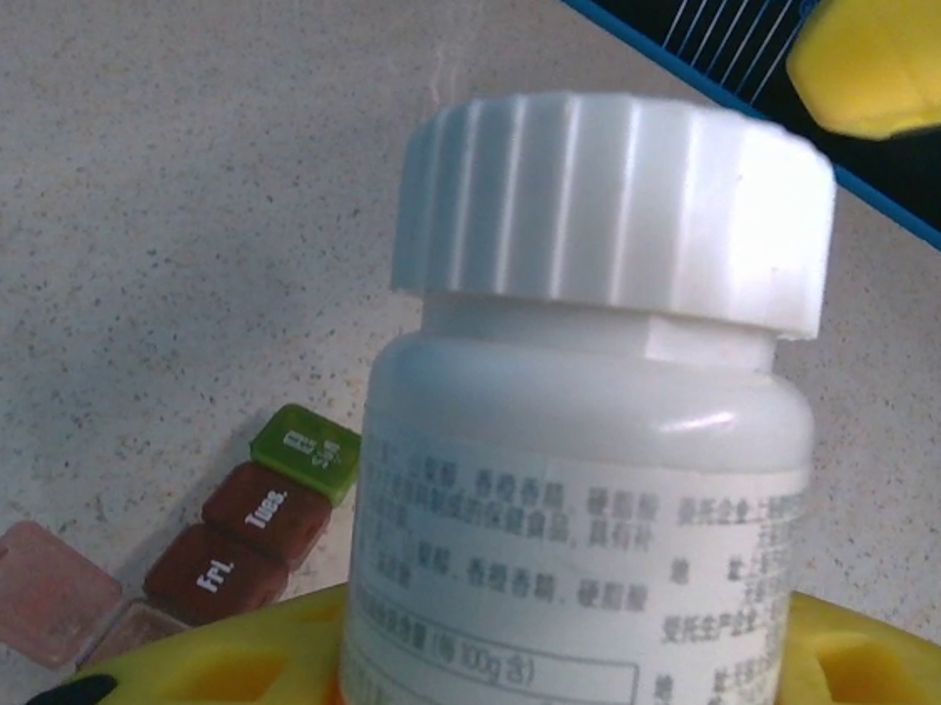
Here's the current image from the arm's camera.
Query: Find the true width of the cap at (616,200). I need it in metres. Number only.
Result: 0.015
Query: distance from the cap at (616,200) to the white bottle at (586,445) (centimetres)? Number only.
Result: 1.8
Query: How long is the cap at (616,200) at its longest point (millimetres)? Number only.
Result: 37
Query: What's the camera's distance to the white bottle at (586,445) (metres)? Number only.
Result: 0.048
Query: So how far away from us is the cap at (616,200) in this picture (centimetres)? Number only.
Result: 4.7
